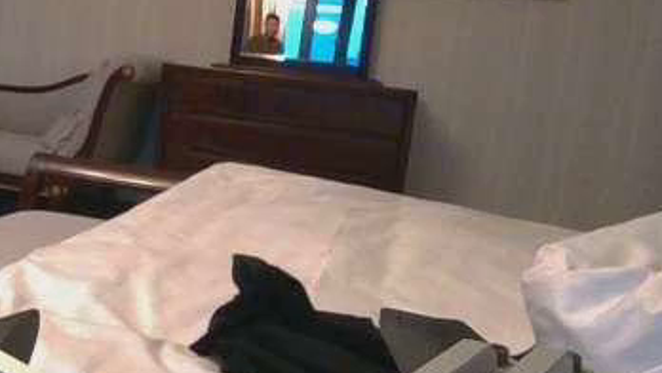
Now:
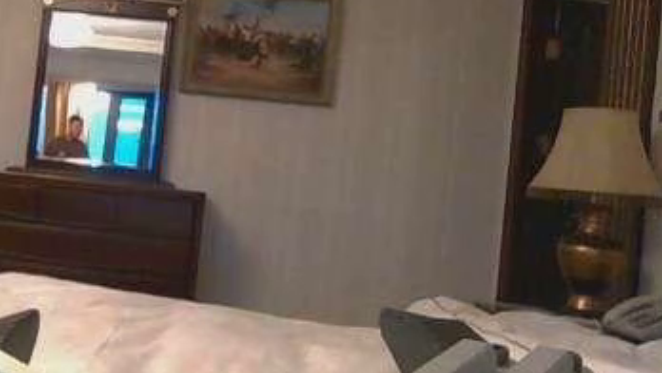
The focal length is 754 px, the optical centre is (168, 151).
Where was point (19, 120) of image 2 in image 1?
[224, 17]
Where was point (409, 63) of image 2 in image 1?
out of view
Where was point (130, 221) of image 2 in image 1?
[336, 119]
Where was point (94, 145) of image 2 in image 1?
[290, 44]
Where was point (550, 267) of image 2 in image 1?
out of view
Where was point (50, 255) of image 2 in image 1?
[254, 151]
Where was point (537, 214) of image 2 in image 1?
out of view
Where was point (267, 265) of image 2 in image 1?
[480, 169]
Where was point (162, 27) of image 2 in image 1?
out of view
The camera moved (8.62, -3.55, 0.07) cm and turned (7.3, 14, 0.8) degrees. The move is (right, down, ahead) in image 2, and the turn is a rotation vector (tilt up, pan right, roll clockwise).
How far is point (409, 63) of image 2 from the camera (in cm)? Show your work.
In image 1: out of view, so can't triangulate
Depth ≈ 387.5 cm
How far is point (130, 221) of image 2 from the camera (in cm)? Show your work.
In image 1: (336, 119)
Lens distortion: small
Without the rotation = (336, 119) rotated by (-7.3, -14, -0.8) degrees = (149, 214)
Parallax in x = 149 − 130 = 19 px
Pixels from centre = 149 − 168 = -19 px
Depth = (focal length × move right − pixels from centre × move ahead) / parallax = (754 × 8.62 − (-19) × 0.07) / 19 = (6499.48 − (-1.33)) / 19 = 6500.81 / 19 = 342.1 cm
